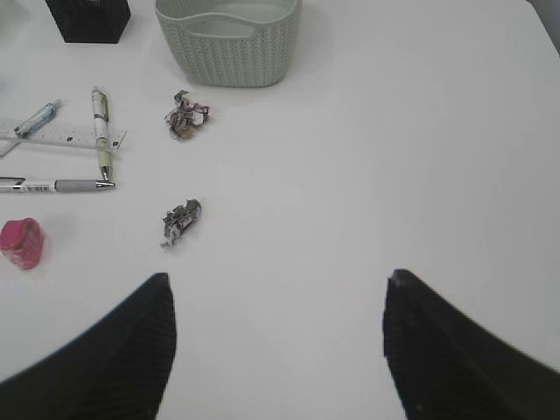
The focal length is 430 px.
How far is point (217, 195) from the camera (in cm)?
42.1
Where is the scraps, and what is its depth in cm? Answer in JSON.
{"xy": [179, 218], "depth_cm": 38.8}
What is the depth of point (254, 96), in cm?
50.5
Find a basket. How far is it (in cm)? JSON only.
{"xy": [229, 39], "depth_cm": 44.6}
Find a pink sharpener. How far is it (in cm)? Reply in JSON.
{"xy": [20, 242], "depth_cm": 36.0}
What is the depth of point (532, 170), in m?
0.425
